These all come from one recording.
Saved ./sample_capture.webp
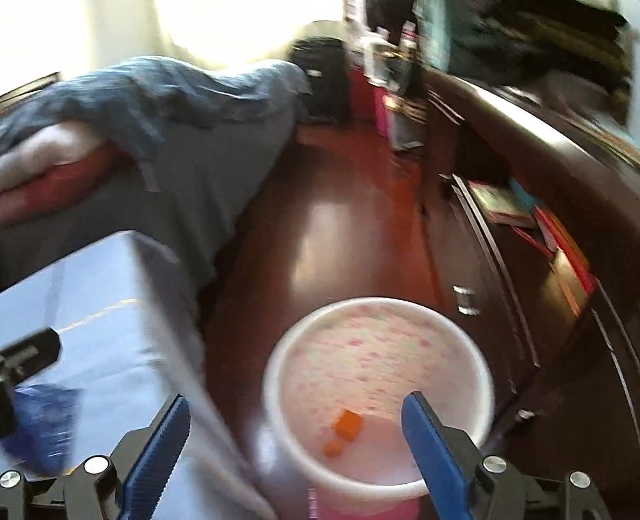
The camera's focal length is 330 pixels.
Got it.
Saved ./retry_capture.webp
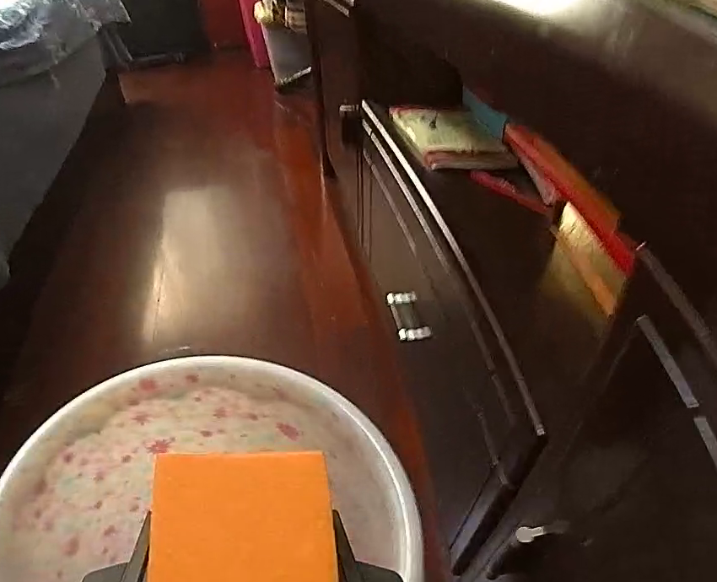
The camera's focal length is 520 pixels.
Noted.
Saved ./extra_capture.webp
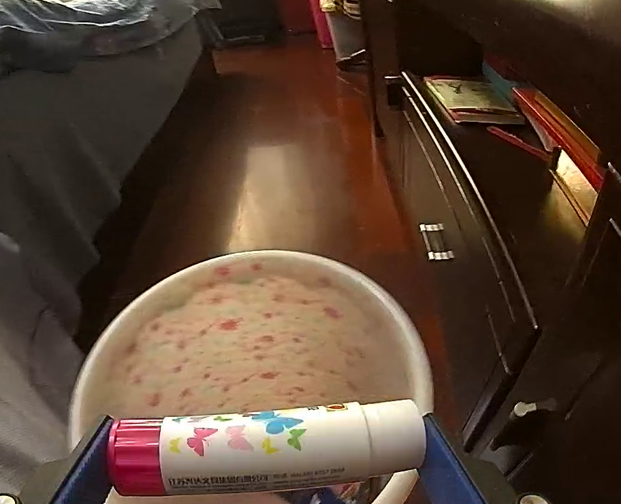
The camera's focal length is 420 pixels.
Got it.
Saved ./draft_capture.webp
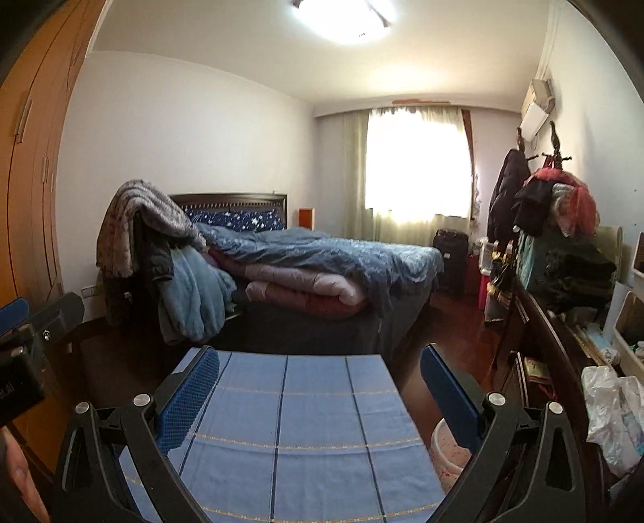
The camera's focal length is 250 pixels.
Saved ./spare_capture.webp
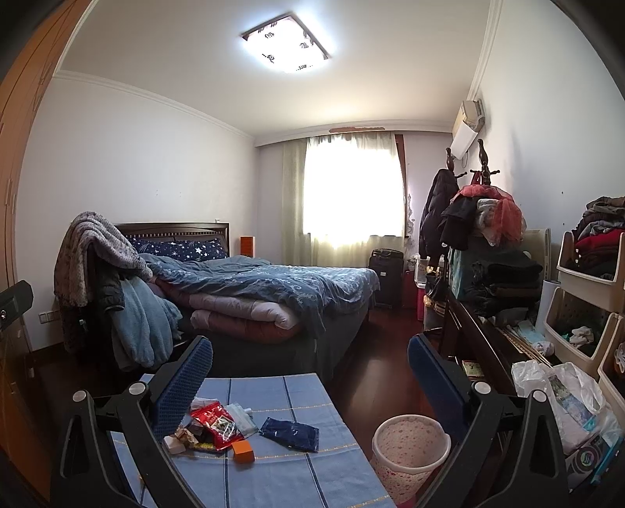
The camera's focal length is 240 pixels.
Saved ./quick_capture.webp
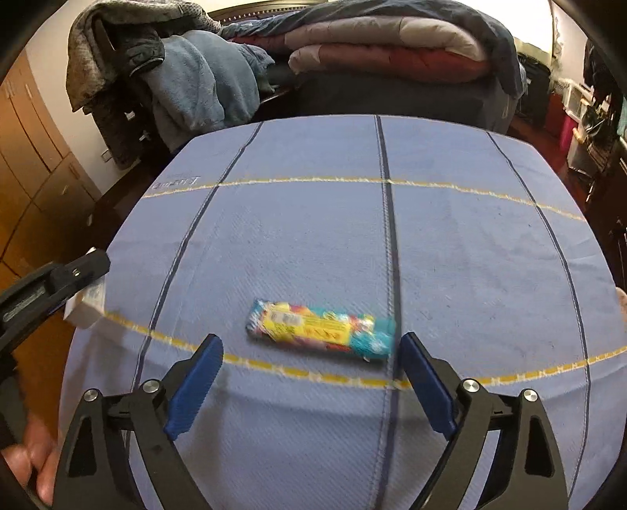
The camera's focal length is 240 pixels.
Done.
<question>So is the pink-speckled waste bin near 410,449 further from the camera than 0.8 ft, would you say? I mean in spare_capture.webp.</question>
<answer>Yes</answer>
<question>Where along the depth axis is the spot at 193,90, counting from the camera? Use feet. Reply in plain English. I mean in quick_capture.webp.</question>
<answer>1.3 ft or so.</answer>
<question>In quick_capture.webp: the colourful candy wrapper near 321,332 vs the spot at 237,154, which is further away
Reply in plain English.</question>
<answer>The spot at 237,154 is further.</answer>
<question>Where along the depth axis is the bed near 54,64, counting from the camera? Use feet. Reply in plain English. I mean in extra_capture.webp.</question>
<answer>Looks like 2.2 ft.</answer>
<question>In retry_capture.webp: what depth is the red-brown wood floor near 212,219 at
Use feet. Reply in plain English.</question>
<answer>It's roughly 4.0 ft from the lens.</answer>
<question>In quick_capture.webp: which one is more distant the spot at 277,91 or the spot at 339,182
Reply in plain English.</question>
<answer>The spot at 277,91 is further.</answer>
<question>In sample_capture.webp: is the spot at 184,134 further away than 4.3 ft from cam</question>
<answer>No</answer>
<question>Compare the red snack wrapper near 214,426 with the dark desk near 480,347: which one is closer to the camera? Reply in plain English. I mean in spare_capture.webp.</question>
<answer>The red snack wrapper is the nearer one.</answer>
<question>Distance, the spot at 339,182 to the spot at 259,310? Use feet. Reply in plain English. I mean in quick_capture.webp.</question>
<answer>They're about 0.4 ft apart.</answer>
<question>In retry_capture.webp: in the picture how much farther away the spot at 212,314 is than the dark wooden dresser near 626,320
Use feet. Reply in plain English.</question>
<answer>It's 2.4 ft farther away.</answer>
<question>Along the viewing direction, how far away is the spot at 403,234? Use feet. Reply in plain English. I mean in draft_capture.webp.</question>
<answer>It's about 10.5 ft away.</answer>
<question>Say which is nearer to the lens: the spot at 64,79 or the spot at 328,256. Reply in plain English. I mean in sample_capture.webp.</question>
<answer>It's the spot at 328,256.</answer>
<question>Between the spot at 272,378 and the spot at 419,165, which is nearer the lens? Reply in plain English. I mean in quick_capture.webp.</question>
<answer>The spot at 272,378.</answer>
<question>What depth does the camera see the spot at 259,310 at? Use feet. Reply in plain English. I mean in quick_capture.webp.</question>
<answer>The spot at 259,310 sits about 0.4 ft away.</answer>
